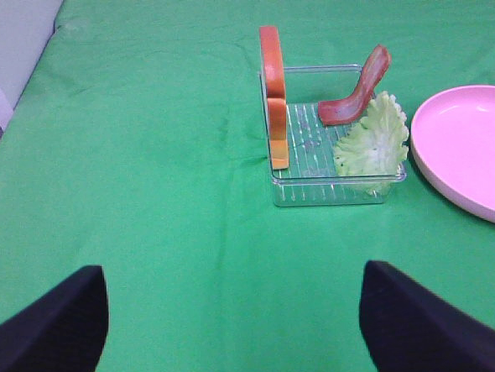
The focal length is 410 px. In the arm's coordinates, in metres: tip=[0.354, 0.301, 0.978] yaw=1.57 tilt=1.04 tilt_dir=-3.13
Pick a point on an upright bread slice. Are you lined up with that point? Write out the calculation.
Upright bread slice: pixel (275, 101)
Where the gripper would land if it went straight down: below the picture
Offset right in the picture ≈ 0.043 m
Offset up in the picture ≈ 0.263 m
Picture right, in the arm's axes = (cos(yaw), sin(yaw)) = (cos(1.57), sin(1.57)) = (0.001, 1.000)
Picture up, in the arm's axes = (-sin(yaw), cos(yaw)) = (-1.000, 0.001)
Move = offset right * picture right + offset up * picture up = 0.043 * (0.001, 1.000) + 0.263 * (-1.000, 0.001) = (-0.263, 0.043) m
Goal = tip + move = (0.354, 0.301) + (-0.263, 0.043) = (0.091, 0.344) m
Distance to move = sqrt((-0.263)^2 + 0.043^2) = 0.266 m
Lined up (within 0.02 m)? 0.266 >= 0.02, so no
